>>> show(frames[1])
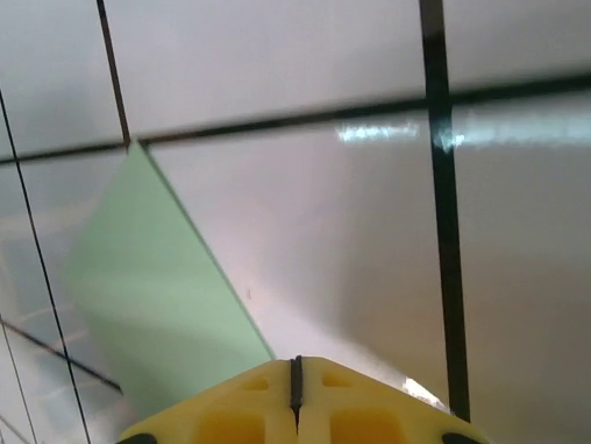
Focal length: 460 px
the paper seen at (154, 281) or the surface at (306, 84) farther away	the paper seen at (154, 281)
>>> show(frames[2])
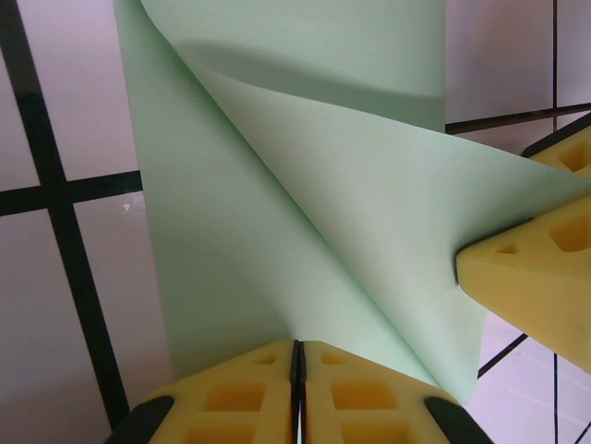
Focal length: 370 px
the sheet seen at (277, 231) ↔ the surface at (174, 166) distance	3 cm
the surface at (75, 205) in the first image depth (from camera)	18 cm
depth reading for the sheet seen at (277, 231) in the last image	9 cm
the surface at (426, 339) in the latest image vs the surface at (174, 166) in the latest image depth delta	4 cm
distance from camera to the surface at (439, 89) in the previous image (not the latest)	8 cm
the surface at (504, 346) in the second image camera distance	16 cm
